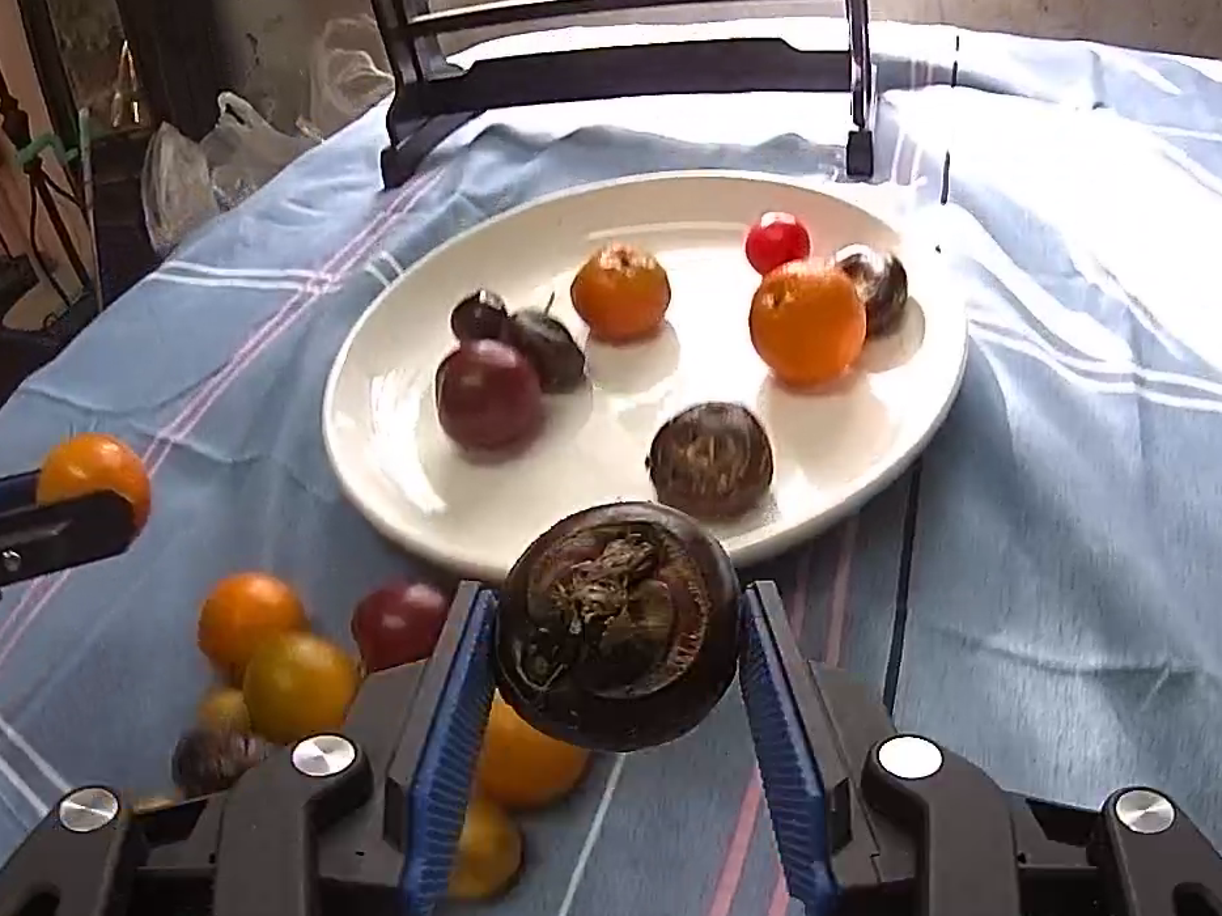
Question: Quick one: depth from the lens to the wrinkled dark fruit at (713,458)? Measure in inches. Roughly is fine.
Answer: around 10 in

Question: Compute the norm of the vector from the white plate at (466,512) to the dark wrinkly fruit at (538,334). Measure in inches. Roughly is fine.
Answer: around 3 in

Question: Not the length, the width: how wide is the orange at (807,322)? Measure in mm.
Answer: around 44 mm

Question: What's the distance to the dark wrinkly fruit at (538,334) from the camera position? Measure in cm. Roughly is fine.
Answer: around 33 cm

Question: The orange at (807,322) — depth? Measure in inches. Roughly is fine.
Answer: around 11 in

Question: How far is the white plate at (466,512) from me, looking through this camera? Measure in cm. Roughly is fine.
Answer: around 29 cm

